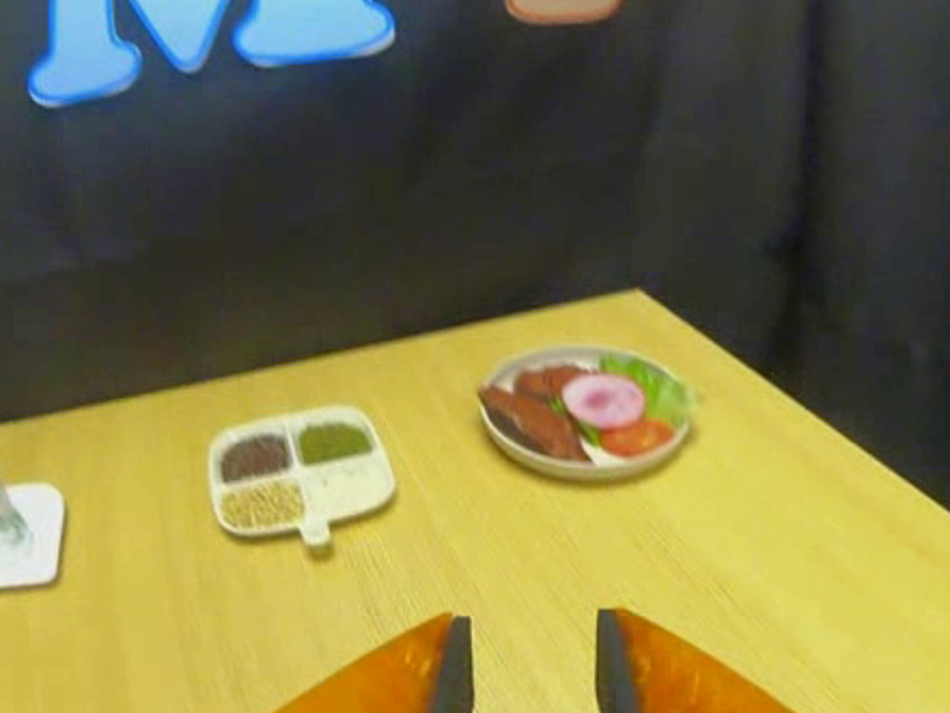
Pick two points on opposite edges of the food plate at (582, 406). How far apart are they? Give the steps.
Physical span ≈ 20.4 cm
Opposite edges: (481, 413), (692, 413)
Span in pixels = 692 − 481 = 211 px
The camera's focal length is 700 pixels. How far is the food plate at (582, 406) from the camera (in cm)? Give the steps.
Distance from the camera = focal length × physical span / span in pixels = 700 × 20.4 / 211 = 67.7 cm
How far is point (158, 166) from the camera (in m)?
0.552
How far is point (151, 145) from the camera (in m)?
0.538
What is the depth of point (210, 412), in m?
0.636
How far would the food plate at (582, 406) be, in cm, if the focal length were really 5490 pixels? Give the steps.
Distance from the camera = focal length × physical span / span in pixels = 5490 × 20.4 / 211 = 530.8 cm
